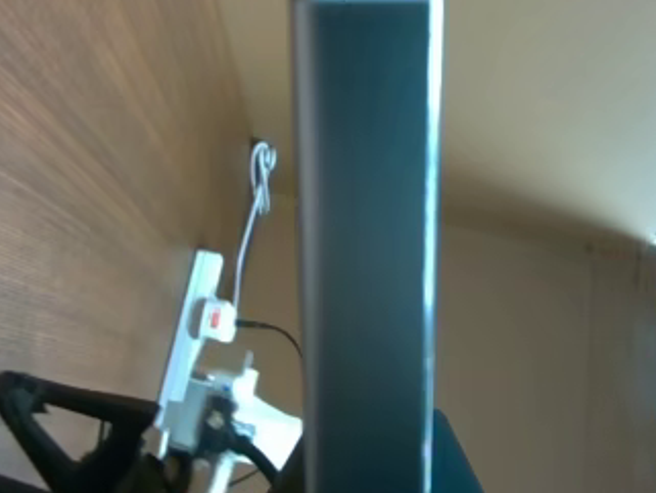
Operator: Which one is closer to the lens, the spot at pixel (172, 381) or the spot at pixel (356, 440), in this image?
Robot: The spot at pixel (356, 440).
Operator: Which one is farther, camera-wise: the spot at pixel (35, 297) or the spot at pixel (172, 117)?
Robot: The spot at pixel (172, 117).
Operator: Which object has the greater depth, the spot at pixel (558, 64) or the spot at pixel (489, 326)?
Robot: The spot at pixel (489, 326).
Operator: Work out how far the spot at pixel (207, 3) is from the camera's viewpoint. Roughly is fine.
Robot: 25 inches.
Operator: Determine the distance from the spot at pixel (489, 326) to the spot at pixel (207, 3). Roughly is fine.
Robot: 31 inches.
